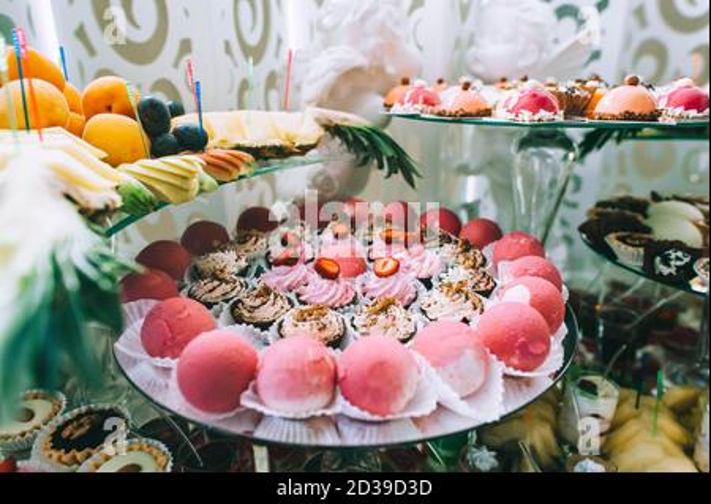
Query: Of the pink round cake ball at <217, 372> and the cupcake in paper liner at <79, 436>, which one is farther from the camera?
Result: The cupcake in paper liner.
Query: Quick check: how far is the mini tartlet at <133, 458> from the pink round cake ball at <217, 372>? A rough figure will do.
Result: 5 in.
Query: what depth is the mini tartlet at <133, 458> at
A rough figure will do.
Result: 18 in.
Query: What is the depth value of the surface at <315, 293>? A rough figure will do.
Result: 21 in.
